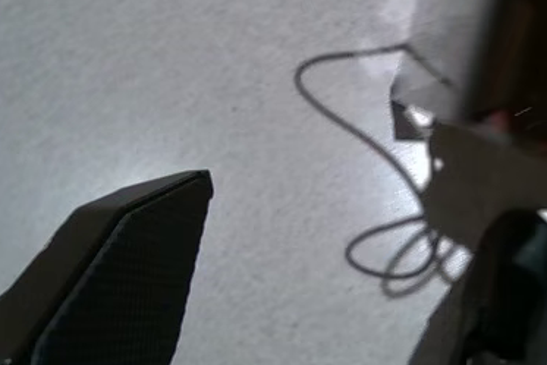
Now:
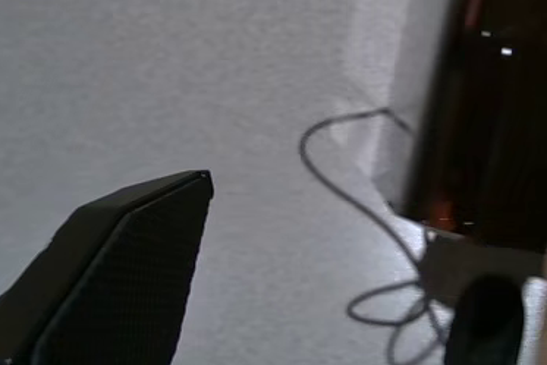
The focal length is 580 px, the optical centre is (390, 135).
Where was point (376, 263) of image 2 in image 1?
[393, 191]
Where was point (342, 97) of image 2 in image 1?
[362, 7]
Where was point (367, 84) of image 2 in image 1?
out of view
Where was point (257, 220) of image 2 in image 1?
[265, 140]
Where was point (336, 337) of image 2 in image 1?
[347, 268]
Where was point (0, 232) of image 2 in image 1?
out of view
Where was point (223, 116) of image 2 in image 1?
[229, 23]
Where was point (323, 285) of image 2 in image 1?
[335, 212]
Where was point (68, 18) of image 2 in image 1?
out of view
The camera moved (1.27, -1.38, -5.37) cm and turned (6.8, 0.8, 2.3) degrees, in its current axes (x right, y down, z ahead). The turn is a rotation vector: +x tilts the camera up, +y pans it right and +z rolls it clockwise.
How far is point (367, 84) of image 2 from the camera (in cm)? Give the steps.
In image 1: out of view, so can't triangulate
Depth: about 55.1 cm
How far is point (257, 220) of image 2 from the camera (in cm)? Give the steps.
In image 1: (265, 140)
Lens distortion: small
With the camera's turn undone = (265, 140) rotated by (-6.8, -0.8, -2.3) degrees = (257, 215)
Shift in y = 215 - 220 = -5 px, too small to triangulate
Depth: about 55.8 cm
